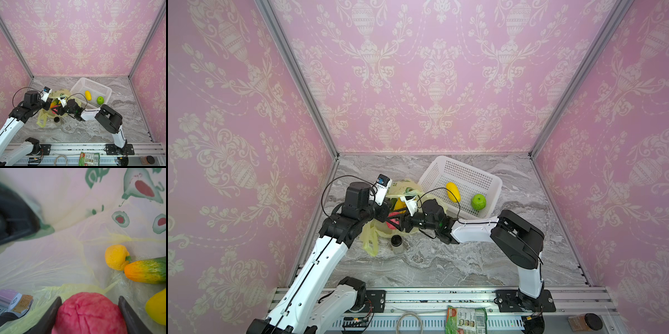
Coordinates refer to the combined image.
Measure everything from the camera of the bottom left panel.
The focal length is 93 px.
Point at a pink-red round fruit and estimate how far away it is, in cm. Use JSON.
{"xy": [90, 316], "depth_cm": 7.0}
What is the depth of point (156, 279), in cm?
17.8
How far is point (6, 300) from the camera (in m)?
0.52
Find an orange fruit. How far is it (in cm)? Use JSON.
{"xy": [116, 257], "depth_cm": 23.9}
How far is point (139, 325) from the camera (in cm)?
6.5
